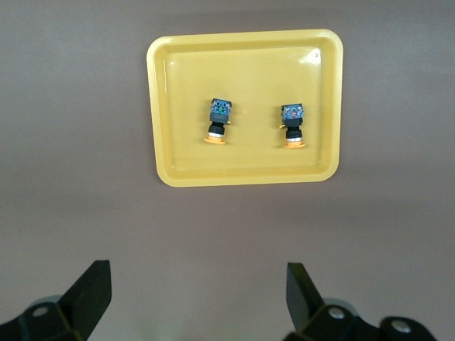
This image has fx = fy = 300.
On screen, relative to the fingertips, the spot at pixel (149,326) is lower.
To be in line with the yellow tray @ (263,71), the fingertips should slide 90 millimetres right.
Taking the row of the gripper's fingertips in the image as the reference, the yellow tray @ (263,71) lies above it.
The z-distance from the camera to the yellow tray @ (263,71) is 539 millimetres.
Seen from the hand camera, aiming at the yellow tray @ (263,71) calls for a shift up.
